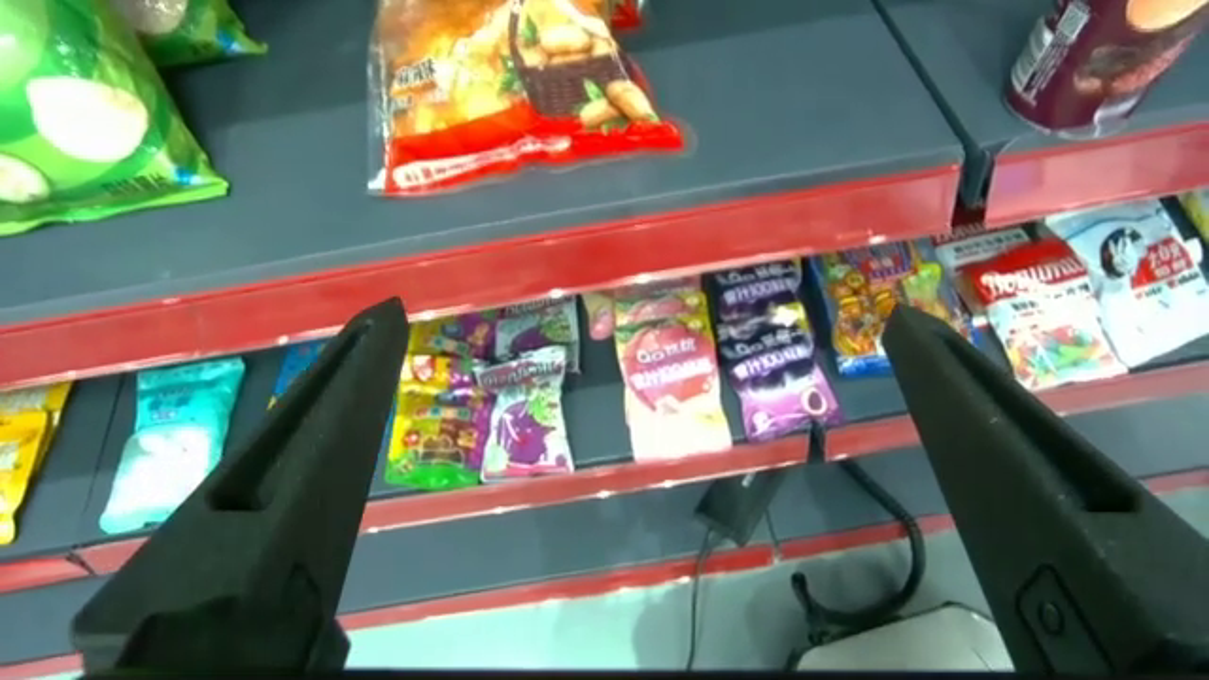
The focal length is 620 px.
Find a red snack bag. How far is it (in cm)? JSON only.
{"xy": [510, 85], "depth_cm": 33.6}
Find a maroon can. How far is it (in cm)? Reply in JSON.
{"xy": [1102, 48], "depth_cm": 30.3}
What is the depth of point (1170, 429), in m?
1.06
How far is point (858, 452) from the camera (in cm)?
72.4
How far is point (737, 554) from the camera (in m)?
1.03
